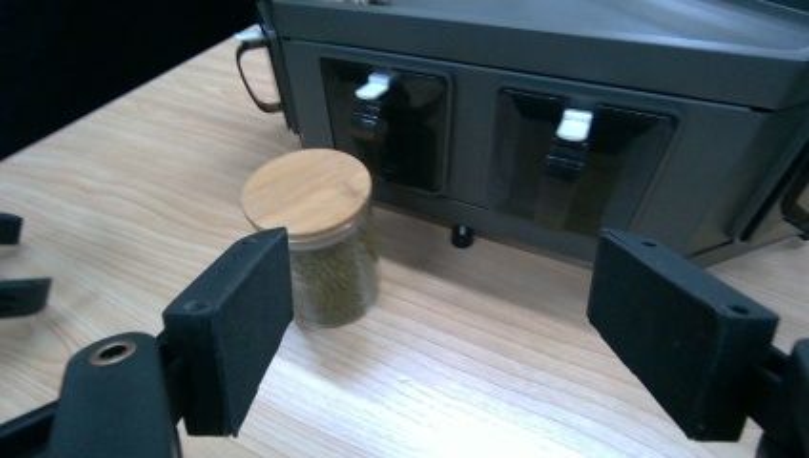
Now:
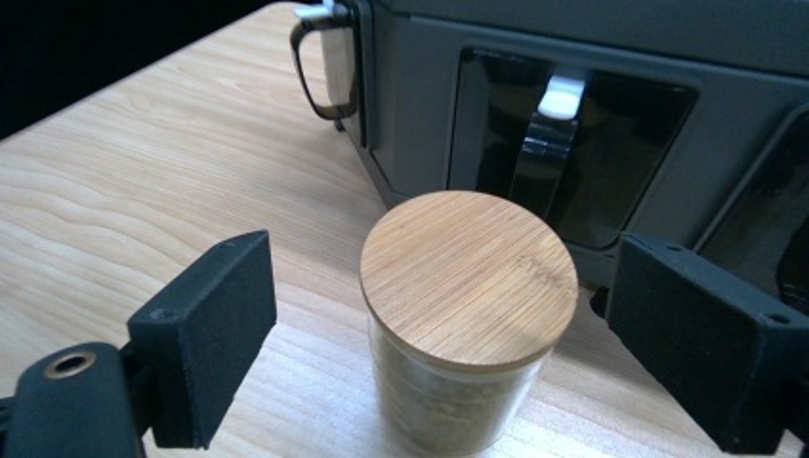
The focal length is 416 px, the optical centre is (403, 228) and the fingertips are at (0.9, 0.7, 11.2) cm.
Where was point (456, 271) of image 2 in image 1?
[297, 191]
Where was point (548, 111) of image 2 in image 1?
[361, 95]
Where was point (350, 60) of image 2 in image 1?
[272, 69]
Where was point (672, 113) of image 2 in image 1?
[443, 94]
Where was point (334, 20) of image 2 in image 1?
[263, 41]
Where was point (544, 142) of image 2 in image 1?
[364, 114]
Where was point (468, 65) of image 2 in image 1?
[325, 70]
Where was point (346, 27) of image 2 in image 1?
[267, 46]
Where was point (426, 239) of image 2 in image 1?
[285, 175]
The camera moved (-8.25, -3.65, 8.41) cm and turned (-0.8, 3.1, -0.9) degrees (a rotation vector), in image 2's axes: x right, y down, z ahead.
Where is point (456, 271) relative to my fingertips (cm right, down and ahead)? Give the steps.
Same point in image 1: (297, 191)
Lens distortion: small
Corrected for the turn = (297, 191) rotated by (0.8, -3.1, 0.9) degrees = (273, 183)
Shift in x = 273 - 456 = -183 px
Pixels from centre = 273 - 403 = -130 px
Depth = (focal length * move right - pixels from centre * move ahead) / shift = (416 * (-8.25) - (-130) * 8.41) / (-183) = (-3432 - (-1093.3)) / (-183) = -2338.7 / (-183) = 12.8 cm
Right of the camera = (x - centre x) * depth / focal length = (456 - 403) * 12.8 / 416 = 1.6 cm
Down from the camera = (y - centre y) * depth / focal length = (271 - 228) * 12.8 / 416 = 1.3 cm
Offset = (right, down, depth) - fingertips = (1.6, 1.3, 12.8) - (0.9, 0.7, 11.2) = (0.7, 0.6, 1.6) cm
Between the fingers? maybe
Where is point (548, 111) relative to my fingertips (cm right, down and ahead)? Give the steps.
Same point in image 1: (361, 95)
Lens distortion: small
Corrected for the turn = (361, 95) rotated by (0.8, -3.1, 0.9) degrees = (340, 87)
Shift in x = 340 - 548 = -208 px
Pixels from centre = 340 - 403 = -63 px
Depth = (focal length * move right - pixels from centre * move ahead) / shift = (416 * (-8.25) - (-63) * 8.41) / (-208) = (-3432 - (-529.83)) / (-208) = -2902.17 / (-208) = 14.0 cm
Right of the camera = (x - centre x) * depth / focal length = (548 - 403) * 14.0 / 416 = 4.9 cm
Down from the camera = (y - centre y) * depth / focal length = (111 - 228) * 14.0 / 416 = -3.9 cm
Offset = (right, down, depth) - fingertips = (4.9, -3.9, 14.0) - (0.9, 0.7, 11.2) = (4.0, -4.6, 2.8) cm
Between the fingers? no
